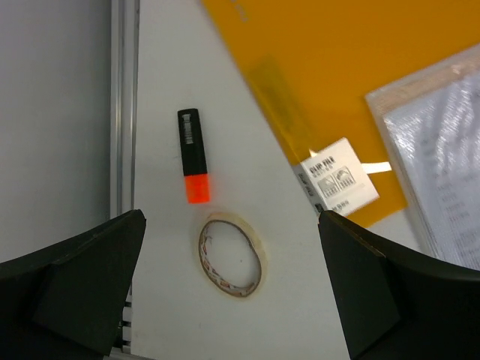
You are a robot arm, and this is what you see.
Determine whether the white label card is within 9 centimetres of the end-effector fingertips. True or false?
False.
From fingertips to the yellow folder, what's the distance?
The straight-line distance between the gripper tips and the yellow folder is 21.7 centimetres.
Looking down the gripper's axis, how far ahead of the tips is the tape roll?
In the gripper's forward direction, the gap from the tips to the tape roll measures 6.8 centimetres.
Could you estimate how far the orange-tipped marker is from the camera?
From the viewpoint of this photo, the orange-tipped marker is 32.0 centimetres away.
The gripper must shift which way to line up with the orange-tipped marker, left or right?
Relative to the gripper, the orange-tipped marker is on the left.
